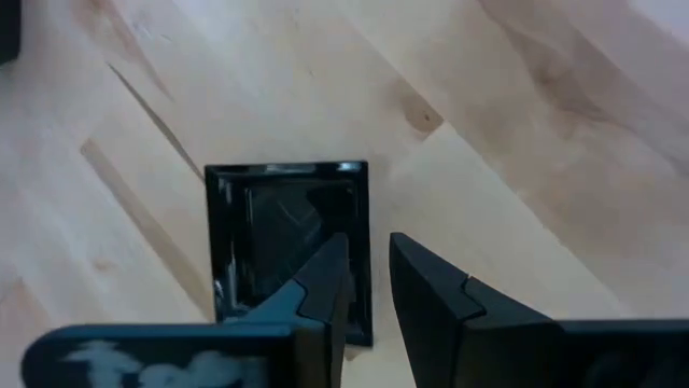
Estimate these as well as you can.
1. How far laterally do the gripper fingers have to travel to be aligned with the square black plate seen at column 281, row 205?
left by 0.034 metres
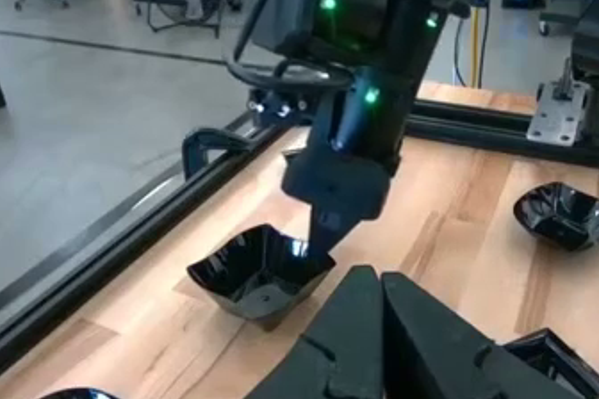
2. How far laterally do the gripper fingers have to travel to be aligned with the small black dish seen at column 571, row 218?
right by 0.197 metres
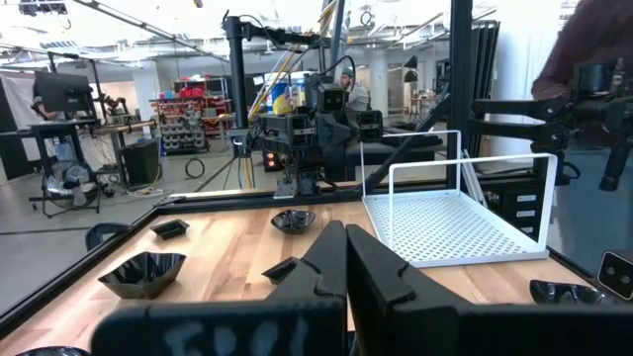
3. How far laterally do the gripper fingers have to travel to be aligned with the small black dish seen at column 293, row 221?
left by 0.056 metres
